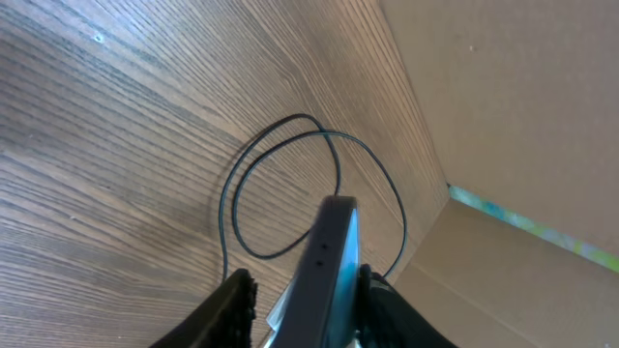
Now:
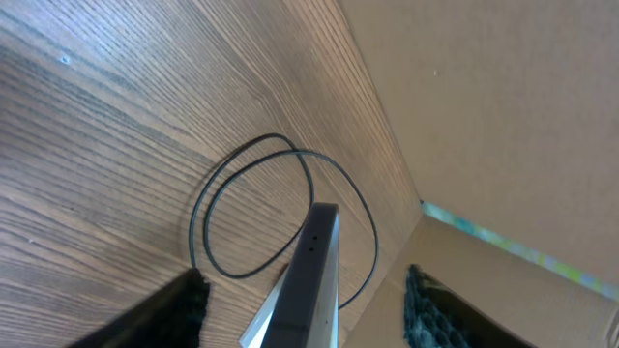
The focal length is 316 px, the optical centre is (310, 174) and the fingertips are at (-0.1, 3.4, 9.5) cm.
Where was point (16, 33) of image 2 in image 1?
[52, 11]
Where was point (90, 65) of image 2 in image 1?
[122, 43]
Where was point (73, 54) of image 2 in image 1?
[106, 32]
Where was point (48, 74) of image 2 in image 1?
[83, 53]
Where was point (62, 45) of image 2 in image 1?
[95, 24]
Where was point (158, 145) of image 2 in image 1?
[188, 125]
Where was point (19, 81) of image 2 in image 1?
[57, 60]
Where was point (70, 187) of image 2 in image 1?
[105, 165]
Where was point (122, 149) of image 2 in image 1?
[154, 128]
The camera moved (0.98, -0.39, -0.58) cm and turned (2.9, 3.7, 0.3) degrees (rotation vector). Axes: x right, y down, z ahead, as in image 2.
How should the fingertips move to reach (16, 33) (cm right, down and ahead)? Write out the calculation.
Same point in image 1: (52, 11)
Lens distortion: small
Corrected for the turn = (52, 11) rotated by (-2.9, -3.7, -0.3) degrees = (22, 24)
Disparity in y = 24 - 33 = -9 px, too small to triangulate
Estimated depth ~ 21.6 cm
Right of the camera ~ -20.3 cm
Down from the camera ~ -9.8 cm
Offset = (right, down, depth) - fingertips = (-20.3, -9.8, 21.6) - (-0.1, 3.4, 9.5) = (-20.2, -13.2, 12.1) cm
Between the fingers? no
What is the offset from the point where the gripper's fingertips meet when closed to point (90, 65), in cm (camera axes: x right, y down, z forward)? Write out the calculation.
Same point in image 1: (122, 43)
Lens distortion: small
Corrected for the turn = (122, 43) rotated by (-2.9, -3.7, -0.3) degrees = (97, 57)
Disparity in y = 57 - 65 = -8 px, too small to triangulate
Estimated depth ~ 24.9 cm
Right of the camera ~ -17.6 cm
Down from the camera ~ -8.8 cm
Offset = (right, down, depth) - fingertips = (-17.6, -8.8, 24.9) - (-0.1, 3.4, 9.5) = (-17.5, -12.2, 15.4) cm
Between the fingers? no
